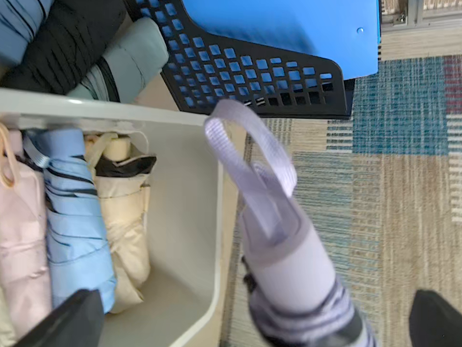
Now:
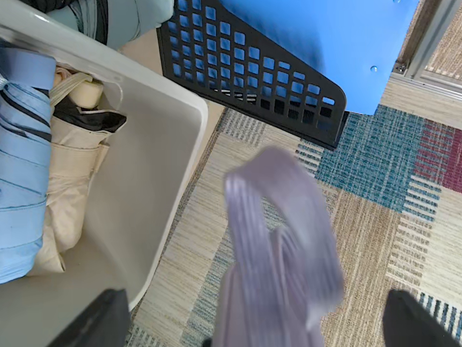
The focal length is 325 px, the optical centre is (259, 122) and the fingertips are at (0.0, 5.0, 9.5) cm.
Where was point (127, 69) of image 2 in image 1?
[142, 115]
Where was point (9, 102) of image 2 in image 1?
[56, 174]
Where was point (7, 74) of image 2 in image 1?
[48, 153]
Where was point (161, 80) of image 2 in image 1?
[177, 114]
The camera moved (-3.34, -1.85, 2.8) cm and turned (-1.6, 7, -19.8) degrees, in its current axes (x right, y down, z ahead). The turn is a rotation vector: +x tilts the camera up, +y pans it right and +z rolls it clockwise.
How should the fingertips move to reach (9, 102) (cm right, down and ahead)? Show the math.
In image 1: (56, 174)
Lens distortion: small, but non-square pixels can throw off triangulation
Depth by eye: about 22.1 cm
Right of the camera: about -17.0 cm
Down from the camera: about -1.2 cm
From the fingertips = (right, down, depth) - fingertips = (-17.0, -1.2, 22.1) - (0.0, 5.0, 9.5) = (-17.0, -6.2, 12.6) cm
Would the fingertips close on that exact spot? no
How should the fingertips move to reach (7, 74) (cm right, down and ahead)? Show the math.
In image 1: (48, 153)
Lens distortion: small
Corrected for the turn = (48, 153) rotated by (1.6, -7, 19.8) degrees = (-9, 59)
Disparity in x = -9 - 7 = -16 px
Pixels from centre = -9 - 259 = -268 px
Depth = (focal length * move right - pixels from centre * move ahead) / disparity = (325 * (-3.34) - (-268) * 2.8) / (-16) = (-1085.5 - (-750.4)) / (-16) = -335.1 / (-16) = 20.9 cm
Right of the camera: about -16.2 cm
Down from the camera: about -2.9 cm
From the fingertips = (right, down, depth) - fingertips = (-16.2, -2.9, 20.9) - (0.0, 5.0, 9.5) = (-16.2, -7.9, 11.4) cm
Would the fingertips close on that exact spot? no
